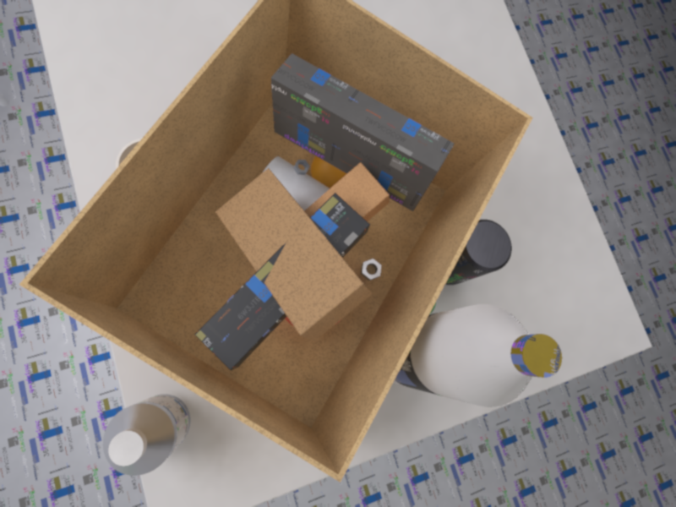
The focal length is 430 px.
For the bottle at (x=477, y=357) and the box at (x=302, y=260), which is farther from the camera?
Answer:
Probably the box.
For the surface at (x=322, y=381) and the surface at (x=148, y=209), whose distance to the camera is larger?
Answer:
It's the surface at (x=322, y=381).
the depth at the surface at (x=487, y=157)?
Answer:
Around 0.529 metres.
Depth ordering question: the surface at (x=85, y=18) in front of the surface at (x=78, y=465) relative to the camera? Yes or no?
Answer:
Yes
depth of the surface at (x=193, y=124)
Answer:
0.452 metres, roughly.
